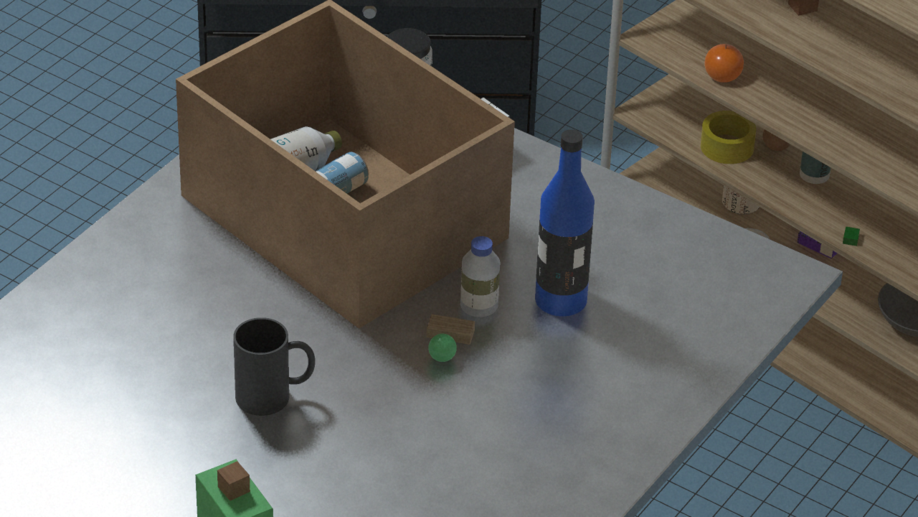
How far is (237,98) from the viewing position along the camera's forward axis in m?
4.29

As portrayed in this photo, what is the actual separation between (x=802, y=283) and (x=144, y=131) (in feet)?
6.85

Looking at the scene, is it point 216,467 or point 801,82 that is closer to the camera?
point 216,467

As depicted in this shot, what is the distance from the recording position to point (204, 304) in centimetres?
414.4

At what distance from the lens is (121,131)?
5928 millimetres

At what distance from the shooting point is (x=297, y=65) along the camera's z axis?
435.2cm

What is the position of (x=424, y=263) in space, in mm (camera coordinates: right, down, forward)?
(-50, 7, 4148)

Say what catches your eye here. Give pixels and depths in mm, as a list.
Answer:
- bottle (565, 234): 4045 mm
- cube (233, 480): 3714 mm

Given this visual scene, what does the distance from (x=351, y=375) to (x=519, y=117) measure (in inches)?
73.92

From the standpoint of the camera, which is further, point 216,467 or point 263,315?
point 263,315

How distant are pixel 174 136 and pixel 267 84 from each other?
1.62 metres

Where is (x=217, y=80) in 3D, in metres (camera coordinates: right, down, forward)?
(-0.356, -0.263, 4.236)

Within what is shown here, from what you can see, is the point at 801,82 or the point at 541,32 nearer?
the point at 801,82

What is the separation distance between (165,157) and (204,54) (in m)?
0.26

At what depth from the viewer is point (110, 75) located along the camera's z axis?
6.07 metres

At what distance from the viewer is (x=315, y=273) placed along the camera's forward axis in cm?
413.6

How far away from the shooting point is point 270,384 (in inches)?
155.04

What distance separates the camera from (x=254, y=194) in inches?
163.97
